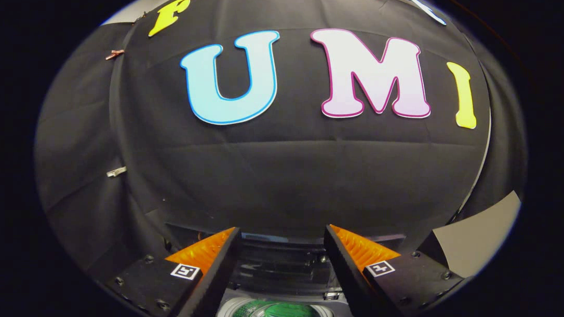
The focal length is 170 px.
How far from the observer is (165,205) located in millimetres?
668

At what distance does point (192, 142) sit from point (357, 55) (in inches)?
23.19

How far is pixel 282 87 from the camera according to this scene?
416mm

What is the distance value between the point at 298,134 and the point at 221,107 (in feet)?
0.789

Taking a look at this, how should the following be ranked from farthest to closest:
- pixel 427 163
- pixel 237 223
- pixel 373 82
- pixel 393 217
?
pixel 237 223 → pixel 393 217 → pixel 427 163 → pixel 373 82

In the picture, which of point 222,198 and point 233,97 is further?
point 222,198

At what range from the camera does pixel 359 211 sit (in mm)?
508

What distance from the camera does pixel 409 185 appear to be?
0.450 m

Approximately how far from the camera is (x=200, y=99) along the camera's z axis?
1.494 feet

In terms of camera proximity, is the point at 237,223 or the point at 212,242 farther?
the point at 237,223

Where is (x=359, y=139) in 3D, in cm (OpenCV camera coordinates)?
(21.2, -6.2, 43.3)

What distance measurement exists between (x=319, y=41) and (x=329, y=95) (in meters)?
0.190

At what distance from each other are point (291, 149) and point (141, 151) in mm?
668

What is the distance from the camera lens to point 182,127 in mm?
497

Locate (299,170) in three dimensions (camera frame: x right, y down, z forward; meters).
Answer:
(0.050, 0.041, 0.488)

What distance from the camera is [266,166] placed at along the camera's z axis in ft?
1.633

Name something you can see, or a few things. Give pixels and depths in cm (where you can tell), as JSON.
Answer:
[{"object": "black cloth wall", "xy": [279, 177], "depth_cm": 50.4}, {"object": "pale panel", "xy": [482, 234]}]

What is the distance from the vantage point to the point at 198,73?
42.5 centimetres
